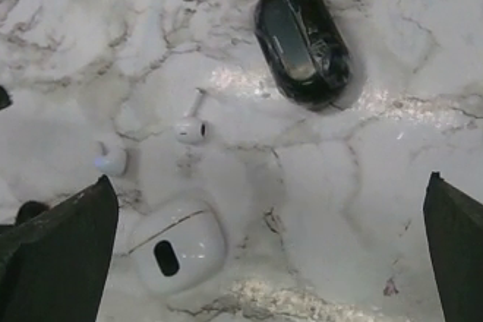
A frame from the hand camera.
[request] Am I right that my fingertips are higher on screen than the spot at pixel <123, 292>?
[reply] yes
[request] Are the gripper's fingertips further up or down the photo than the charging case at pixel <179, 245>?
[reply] up
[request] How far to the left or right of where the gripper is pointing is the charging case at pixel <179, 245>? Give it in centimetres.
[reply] left: 5.1 cm
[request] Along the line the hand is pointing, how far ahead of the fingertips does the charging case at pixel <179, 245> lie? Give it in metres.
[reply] 0.060 m
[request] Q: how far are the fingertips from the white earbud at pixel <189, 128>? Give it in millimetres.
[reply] 177 mm
